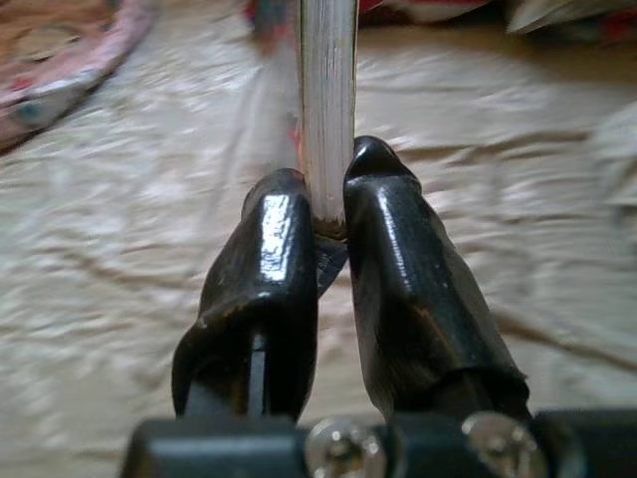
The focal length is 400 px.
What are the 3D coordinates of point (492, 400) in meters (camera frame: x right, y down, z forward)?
(0.033, 0.030, 0.073)

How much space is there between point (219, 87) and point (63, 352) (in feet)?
1.958

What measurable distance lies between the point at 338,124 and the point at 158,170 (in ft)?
2.168

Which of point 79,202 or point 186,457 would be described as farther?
point 79,202

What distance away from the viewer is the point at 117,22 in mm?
977

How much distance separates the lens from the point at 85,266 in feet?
1.789

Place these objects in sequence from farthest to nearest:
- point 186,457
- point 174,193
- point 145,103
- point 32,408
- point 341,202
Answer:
1. point 145,103
2. point 174,193
3. point 32,408
4. point 341,202
5. point 186,457

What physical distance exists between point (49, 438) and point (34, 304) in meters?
0.186

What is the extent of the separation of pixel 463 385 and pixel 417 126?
0.674m

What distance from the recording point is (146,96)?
2.784 ft

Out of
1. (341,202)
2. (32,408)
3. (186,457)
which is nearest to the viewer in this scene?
(186,457)

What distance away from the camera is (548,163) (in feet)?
1.970

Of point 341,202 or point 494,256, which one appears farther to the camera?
point 494,256

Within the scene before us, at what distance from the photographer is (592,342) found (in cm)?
40.8

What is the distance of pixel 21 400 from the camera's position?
0.425 meters

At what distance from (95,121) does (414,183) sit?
0.890 metres

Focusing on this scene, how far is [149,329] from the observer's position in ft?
1.548

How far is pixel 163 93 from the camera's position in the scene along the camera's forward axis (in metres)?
0.851

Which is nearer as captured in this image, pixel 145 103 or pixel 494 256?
pixel 494 256

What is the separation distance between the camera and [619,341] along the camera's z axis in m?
0.404

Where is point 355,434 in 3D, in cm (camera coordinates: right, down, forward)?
(0.6, 2.8, 5.7)

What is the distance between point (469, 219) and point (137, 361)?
452 mm

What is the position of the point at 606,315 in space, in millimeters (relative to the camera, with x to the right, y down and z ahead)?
(317, 85, 427)
